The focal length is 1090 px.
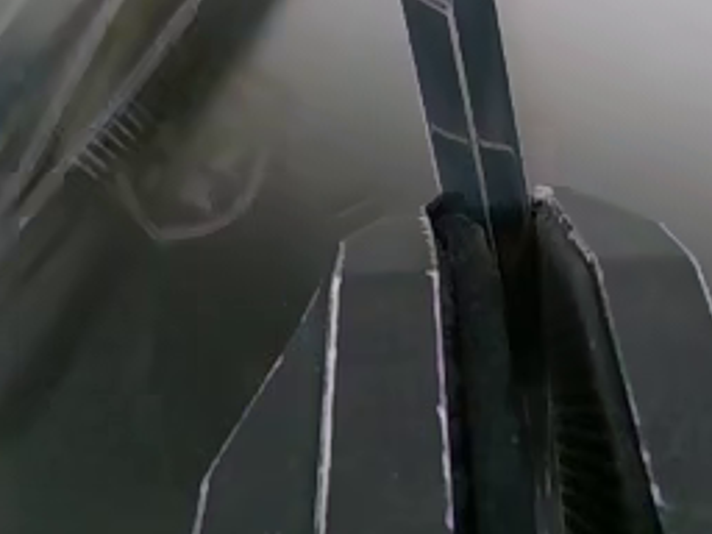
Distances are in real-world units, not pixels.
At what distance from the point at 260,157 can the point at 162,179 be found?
1.3 centimetres

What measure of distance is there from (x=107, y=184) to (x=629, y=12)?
72 millimetres

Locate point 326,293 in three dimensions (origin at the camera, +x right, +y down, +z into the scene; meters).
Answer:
(-0.002, 0.002, 0.078)

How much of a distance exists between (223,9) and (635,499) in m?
0.11

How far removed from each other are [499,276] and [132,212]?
0.226 ft

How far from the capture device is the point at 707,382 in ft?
0.22

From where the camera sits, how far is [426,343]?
0.07m

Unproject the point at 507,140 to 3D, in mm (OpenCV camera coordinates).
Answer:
(13, -11, 93)

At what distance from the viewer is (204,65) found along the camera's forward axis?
0.490ft

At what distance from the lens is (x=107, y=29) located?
155 millimetres

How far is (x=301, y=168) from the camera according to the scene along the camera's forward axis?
0.14 m

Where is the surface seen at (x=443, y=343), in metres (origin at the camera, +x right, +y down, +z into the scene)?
(0.006, 0.005, 0.072)

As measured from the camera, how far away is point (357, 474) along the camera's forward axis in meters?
0.06

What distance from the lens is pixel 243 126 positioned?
0.14 metres

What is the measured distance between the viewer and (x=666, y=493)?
0.06 meters

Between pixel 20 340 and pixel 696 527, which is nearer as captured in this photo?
pixel 696 527

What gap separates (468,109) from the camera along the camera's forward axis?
9.3 cm

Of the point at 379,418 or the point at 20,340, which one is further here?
the point at 20,340
